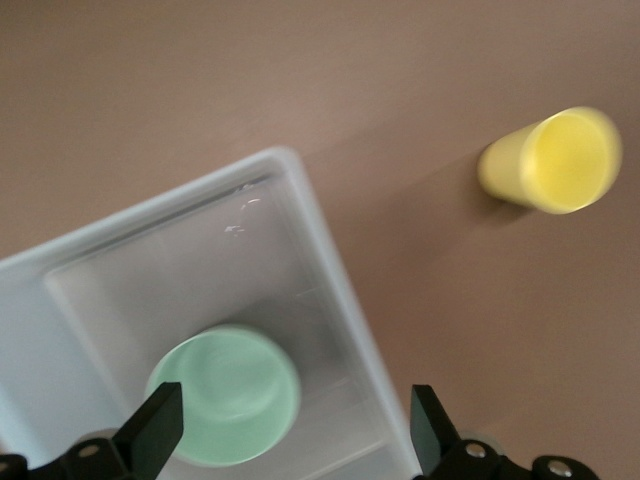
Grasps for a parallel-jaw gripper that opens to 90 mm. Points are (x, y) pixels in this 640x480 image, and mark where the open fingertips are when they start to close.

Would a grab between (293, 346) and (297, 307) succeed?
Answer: No

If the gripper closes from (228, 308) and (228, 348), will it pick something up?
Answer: Yes

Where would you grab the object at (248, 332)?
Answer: [[234, 343], [244, 315]]

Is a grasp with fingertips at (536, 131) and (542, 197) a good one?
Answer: No

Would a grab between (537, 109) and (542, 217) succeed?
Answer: Yes

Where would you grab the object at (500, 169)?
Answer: [[545, 216], [550, 108]]

